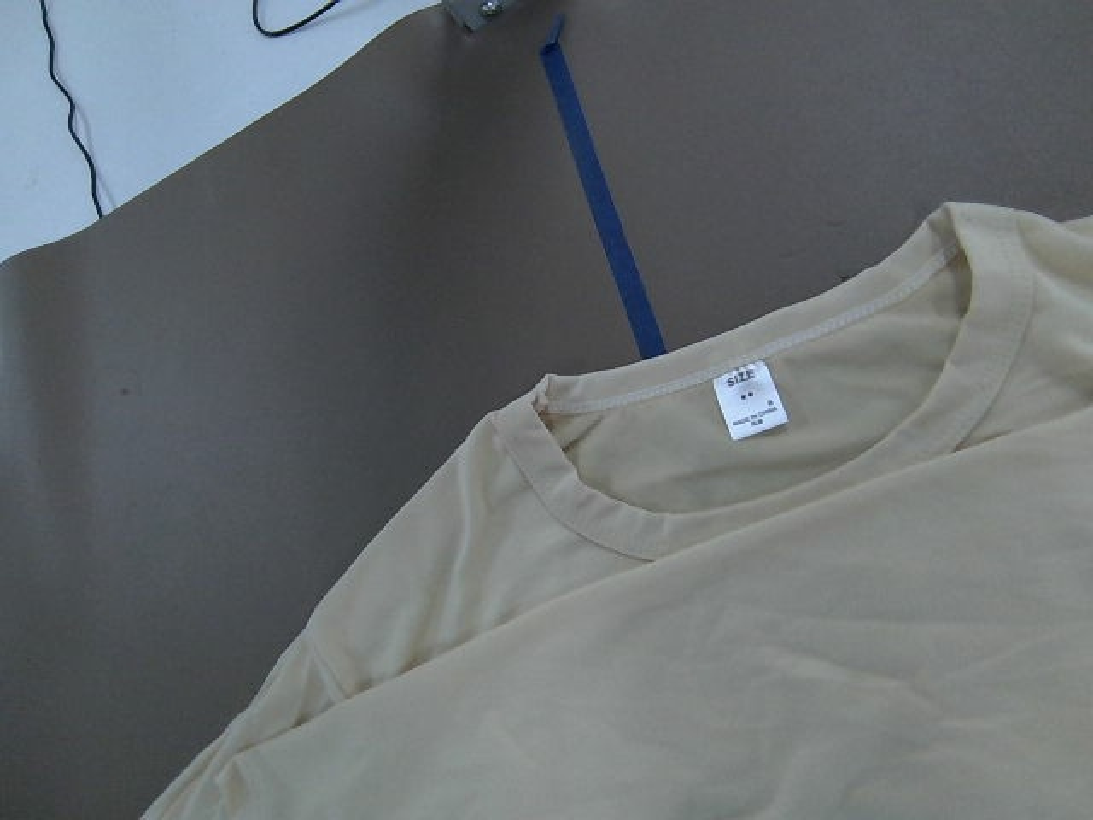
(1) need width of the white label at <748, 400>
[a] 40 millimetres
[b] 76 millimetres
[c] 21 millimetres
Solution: c
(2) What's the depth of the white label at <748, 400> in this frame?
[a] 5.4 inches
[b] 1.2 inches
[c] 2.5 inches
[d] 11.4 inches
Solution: d
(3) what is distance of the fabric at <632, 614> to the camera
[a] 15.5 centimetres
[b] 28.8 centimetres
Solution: b
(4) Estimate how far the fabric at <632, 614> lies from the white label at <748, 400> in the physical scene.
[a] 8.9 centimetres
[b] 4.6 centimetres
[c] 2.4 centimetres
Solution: a
